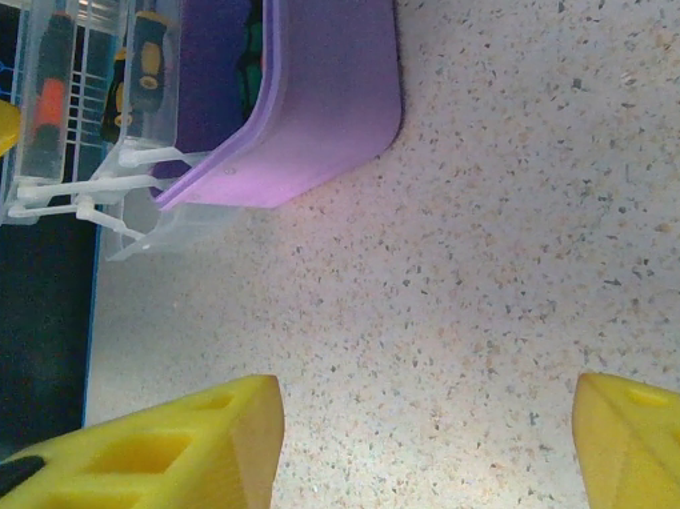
- if the hand moves 0.11 m straight ahead, does it still fall short of the case near <331, 83>
Reply YES or NO.
= YES
- From the gripper's perspective, how far above or below its aim is the case near <331, 83>, in metres? Number only. Positive means down.
= -0.024
- In this wrist-cam shot, is the case near <331, 83> on the left or the right side of the fingers?
= left
